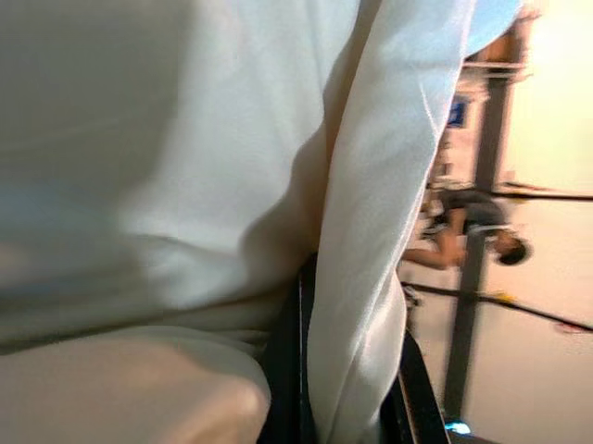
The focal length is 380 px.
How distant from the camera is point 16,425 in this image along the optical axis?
0.092 m

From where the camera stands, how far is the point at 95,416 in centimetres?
9.8
